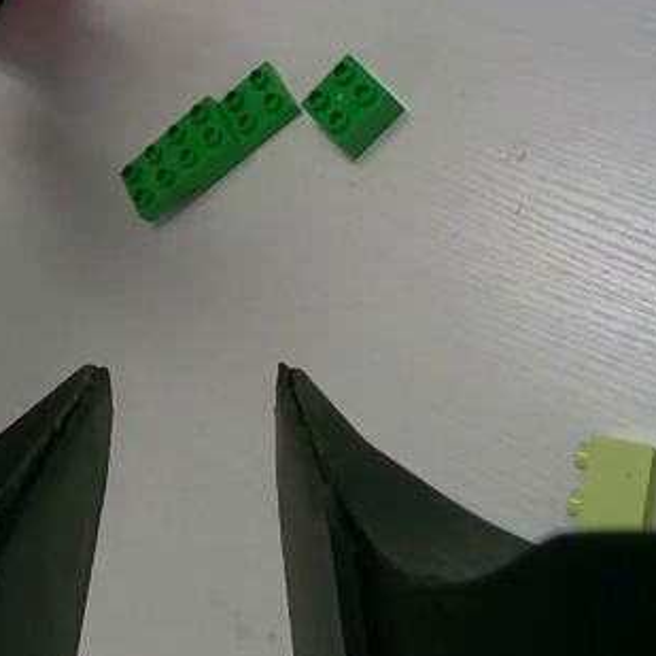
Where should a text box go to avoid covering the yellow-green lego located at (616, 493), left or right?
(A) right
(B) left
(B) left
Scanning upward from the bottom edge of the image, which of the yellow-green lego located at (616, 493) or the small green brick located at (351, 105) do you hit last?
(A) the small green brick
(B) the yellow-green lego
(A) the small green brick
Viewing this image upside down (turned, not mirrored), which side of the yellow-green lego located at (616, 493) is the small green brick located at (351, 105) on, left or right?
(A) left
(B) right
(B) right
